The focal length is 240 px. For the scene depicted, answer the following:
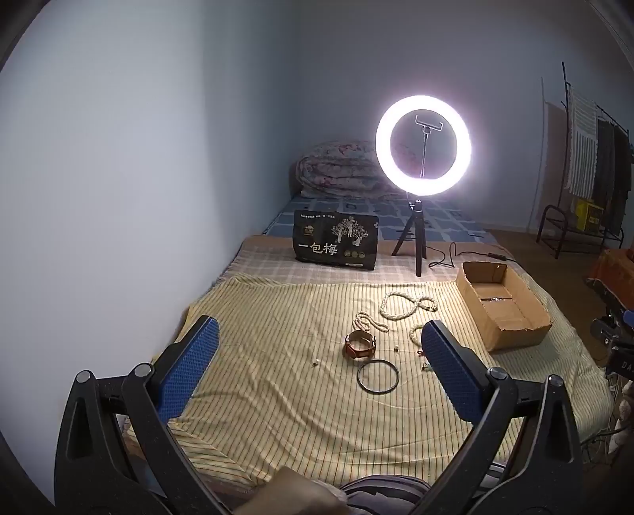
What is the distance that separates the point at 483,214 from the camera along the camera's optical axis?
1.808 metres

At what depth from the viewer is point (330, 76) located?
4.753 ft

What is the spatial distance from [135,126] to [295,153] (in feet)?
4.008

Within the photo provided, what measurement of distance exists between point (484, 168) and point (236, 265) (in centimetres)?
203.2

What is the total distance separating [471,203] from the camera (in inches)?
70.44

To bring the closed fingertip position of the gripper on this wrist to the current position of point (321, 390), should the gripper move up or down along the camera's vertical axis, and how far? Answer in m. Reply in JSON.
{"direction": "down", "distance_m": 0.188}

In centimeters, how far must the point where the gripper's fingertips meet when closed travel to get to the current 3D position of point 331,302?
42.0

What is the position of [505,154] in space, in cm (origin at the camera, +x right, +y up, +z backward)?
(162.0, 82.5, -151.8)

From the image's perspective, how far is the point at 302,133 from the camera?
161.5cm

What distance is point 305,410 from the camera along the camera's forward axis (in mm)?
309

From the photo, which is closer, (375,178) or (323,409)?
(323,409)

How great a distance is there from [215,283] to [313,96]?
153.0 cm

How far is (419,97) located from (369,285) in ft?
1.577

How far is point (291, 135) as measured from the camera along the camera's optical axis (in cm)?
131.1

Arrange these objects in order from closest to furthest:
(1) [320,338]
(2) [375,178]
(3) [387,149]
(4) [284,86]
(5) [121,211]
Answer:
1. (5) [121,211]
2. (1) [320,338]
3. (3) [387,149]
4. (4) [284,86]
5. (2) [375,178]

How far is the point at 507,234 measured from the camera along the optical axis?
1.739 metres

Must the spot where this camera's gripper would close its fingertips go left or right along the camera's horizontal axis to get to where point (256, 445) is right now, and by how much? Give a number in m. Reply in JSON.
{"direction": "left", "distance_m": 0.084}

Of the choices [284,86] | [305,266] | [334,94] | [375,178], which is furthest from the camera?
[334,94]

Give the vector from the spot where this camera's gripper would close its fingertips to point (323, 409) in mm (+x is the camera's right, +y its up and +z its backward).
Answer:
(10, -204, -182)

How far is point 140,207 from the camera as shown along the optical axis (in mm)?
347

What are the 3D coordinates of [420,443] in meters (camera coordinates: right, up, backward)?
(0.145, -0.271, -0.240)

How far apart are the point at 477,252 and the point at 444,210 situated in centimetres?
57.6

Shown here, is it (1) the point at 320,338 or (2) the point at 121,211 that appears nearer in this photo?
(2) the point at 121,211

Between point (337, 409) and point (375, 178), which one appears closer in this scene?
point (337, 409)

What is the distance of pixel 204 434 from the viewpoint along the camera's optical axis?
25.4cm

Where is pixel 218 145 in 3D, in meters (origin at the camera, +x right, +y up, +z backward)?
(-0.272, 0.290, -0.593)

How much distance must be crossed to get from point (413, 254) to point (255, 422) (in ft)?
2.138
